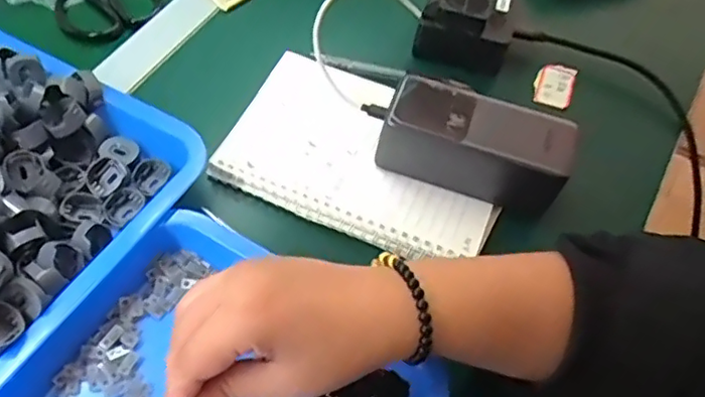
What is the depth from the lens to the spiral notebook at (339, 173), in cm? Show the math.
Edges: (252, 99), (473, 256)
Real size across the view ~ 20.4 cm
Size in pixels = sqrt((473 - 252)**2 + (256 - 99)**2) = 271 px
Focal length ~ 610 px
Distance = focal length * real size / size in pixels = 610 * 20.4 / 271 = 45.9 cm
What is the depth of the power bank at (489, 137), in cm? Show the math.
Edges: (384, 116), (568, 176)
Real size across the view ~ 14.1 cm
Size in pixels = sqrt((568 - 384)**2 + (176 - 116)**2) = 194 px
Distance = focal length * real size / size in pixels = 610 * 14.1 / 194 = 44.3 cm
